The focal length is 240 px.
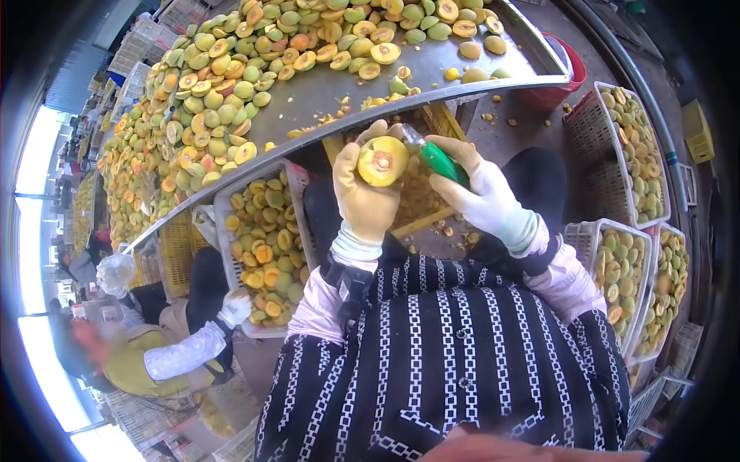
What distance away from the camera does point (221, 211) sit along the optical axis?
2.402ft

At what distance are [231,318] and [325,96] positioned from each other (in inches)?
28.82

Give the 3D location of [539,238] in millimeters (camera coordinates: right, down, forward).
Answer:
(196, 8, 216)

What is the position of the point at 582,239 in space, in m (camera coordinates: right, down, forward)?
(0.660, 0.023, 0.499)

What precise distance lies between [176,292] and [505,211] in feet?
4.694

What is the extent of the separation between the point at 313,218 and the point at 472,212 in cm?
33.1

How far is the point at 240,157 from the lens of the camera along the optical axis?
506 millimetres

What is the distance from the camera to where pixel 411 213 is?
31.26 inches

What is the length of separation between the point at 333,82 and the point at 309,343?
55.4cm

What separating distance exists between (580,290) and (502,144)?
74.0cm

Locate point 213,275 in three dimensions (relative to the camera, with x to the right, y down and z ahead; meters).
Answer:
(-0.526, 0.149, 0.673)

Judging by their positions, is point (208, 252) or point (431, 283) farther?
point (208, 252)

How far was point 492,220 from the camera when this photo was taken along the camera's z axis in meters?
0.223

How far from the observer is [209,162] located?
1.735 ft

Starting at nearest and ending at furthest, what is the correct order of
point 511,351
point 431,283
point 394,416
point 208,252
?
point 394,416 < point 511,351 < point 431,283 < point 208,252

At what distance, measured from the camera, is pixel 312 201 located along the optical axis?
0.470 m

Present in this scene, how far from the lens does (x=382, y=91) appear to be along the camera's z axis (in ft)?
1.498

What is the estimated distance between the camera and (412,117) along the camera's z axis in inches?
32.38

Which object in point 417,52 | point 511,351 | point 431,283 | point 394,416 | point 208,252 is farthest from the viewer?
point 208,252

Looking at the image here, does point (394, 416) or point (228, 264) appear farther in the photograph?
point (228, 264)

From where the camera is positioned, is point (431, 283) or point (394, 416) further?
point (431, 283)

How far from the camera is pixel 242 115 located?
1.685 feet

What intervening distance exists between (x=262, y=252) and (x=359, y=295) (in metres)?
0.569
